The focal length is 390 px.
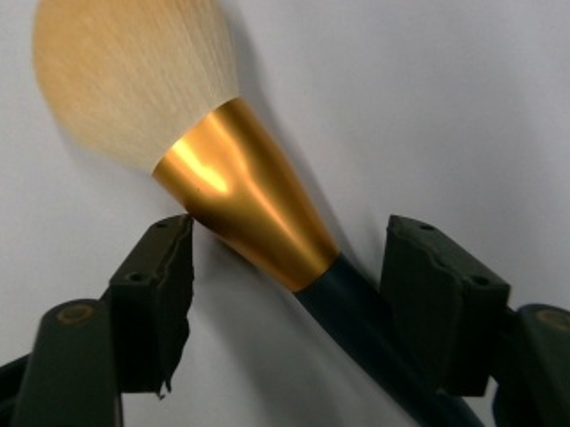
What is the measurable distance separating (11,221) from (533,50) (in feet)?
0.517

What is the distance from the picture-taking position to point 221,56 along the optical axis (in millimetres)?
85

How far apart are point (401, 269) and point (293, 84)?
0.199 feet

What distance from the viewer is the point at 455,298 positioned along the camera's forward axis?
0.222 feet

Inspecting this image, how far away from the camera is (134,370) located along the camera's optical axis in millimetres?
65

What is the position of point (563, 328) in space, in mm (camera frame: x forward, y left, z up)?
(65, -44, -18)

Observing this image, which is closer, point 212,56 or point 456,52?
point 212,56

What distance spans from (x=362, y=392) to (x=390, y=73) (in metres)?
0.091

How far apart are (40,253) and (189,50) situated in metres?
0.072

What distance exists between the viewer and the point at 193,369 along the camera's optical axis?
0.107 m

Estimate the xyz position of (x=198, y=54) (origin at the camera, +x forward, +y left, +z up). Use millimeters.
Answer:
(81, 18, 34)

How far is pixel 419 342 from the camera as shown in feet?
0.256

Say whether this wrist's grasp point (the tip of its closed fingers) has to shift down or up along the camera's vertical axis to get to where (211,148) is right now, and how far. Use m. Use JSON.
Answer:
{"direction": "up", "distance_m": 0.020}

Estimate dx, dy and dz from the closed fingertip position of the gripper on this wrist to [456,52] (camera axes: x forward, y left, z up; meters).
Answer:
(0.003, -0.050, 0.053)

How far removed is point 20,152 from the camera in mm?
104

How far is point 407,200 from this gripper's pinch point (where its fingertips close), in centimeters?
3.7

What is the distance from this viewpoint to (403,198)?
0.370 feet

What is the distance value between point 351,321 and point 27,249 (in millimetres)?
90

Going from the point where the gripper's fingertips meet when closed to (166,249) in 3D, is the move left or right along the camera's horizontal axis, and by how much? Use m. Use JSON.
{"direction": "left", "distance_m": 0.021}

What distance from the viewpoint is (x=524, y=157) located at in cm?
11.6

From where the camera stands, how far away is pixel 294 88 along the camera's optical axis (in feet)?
0.365

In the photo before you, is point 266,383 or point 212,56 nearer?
point 212,56

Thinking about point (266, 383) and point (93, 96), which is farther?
point (266, 383)

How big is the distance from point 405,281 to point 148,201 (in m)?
0.070

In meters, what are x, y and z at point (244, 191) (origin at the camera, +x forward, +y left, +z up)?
(0.080, 0.008, 0.005)
